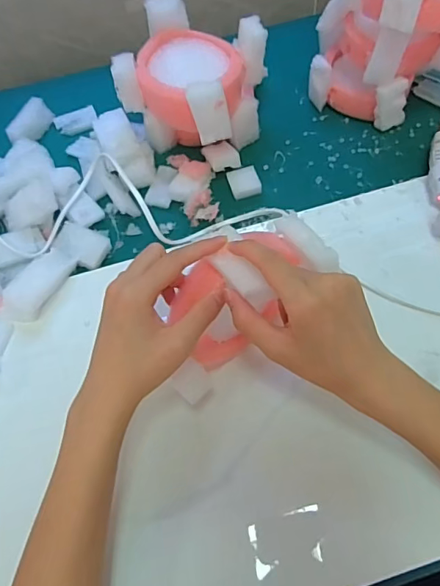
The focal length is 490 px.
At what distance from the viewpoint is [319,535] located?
355 millimetres

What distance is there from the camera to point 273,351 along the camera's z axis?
12.13 inches

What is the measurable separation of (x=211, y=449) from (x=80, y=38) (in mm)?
600

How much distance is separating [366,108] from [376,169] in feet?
0.23

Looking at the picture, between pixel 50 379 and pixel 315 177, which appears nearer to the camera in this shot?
pixel 50 379

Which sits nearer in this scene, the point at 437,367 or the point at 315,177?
the point at 437,367

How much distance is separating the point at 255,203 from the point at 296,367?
8.68 inches

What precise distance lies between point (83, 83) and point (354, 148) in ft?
1.49

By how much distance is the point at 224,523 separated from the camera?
14.19 inches

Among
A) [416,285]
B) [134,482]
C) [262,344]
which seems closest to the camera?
[262,344]

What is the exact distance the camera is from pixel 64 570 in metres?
0.29

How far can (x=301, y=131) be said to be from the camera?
1.712 ft

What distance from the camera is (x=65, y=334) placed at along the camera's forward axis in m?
0.45

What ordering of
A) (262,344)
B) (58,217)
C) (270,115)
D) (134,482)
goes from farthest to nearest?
1. (270,115)
2. (58,217)
3. (134,482)
4. (262,344)

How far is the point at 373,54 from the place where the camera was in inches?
17.23

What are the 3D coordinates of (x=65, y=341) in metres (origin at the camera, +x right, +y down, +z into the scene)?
(-0.138, 0.042, 0.449)

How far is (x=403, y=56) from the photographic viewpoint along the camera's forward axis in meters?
0.44

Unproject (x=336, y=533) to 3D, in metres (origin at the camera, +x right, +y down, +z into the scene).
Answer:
(0.083, 0.170, 0.355)

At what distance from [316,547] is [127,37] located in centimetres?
67.5

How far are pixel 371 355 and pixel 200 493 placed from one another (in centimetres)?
16.5

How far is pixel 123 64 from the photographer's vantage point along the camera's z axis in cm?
45.1

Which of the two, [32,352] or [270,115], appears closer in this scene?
[32,352]

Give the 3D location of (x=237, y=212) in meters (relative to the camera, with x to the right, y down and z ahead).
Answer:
(0.018, -0.081, 0.480)
